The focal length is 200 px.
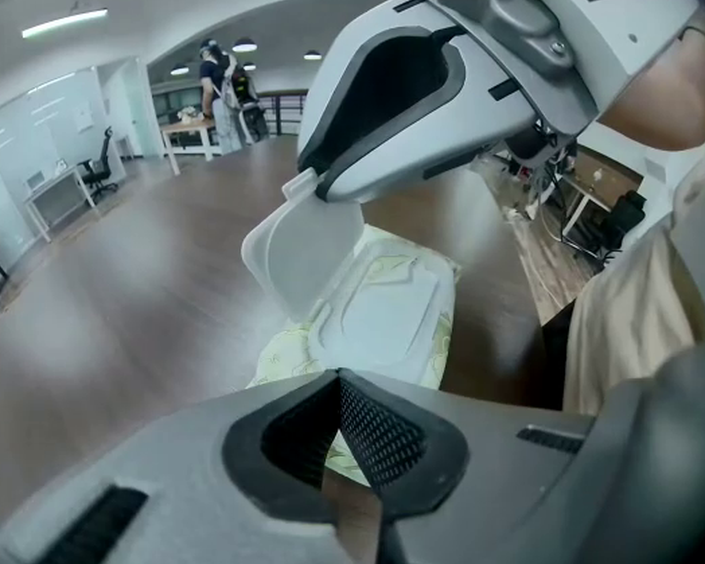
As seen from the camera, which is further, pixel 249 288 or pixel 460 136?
pixel 249 288

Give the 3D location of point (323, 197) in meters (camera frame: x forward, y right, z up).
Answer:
(0.100, -0.015, 0.044)

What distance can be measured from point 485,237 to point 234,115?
2391 mm

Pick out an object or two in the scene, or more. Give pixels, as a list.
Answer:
- wet wipes pack (394,315)

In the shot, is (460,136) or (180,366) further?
(180,366)

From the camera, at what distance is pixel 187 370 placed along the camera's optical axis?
0.424ft

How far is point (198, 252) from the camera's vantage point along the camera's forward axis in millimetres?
215

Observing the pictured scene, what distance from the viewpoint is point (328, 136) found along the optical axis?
86 millimetres

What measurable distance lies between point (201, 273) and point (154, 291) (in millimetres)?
60

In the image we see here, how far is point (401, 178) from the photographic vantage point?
84 mm

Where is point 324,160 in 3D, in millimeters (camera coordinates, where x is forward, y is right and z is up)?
(97, -14, 64)

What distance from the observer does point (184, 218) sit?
26.0cm

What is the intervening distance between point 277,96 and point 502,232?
3326 mm

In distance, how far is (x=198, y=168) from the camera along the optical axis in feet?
1.354

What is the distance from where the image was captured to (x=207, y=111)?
136.0cm

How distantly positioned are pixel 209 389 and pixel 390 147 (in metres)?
0.195

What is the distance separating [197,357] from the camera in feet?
0.454

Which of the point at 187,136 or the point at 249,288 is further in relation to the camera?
the point at 187,136
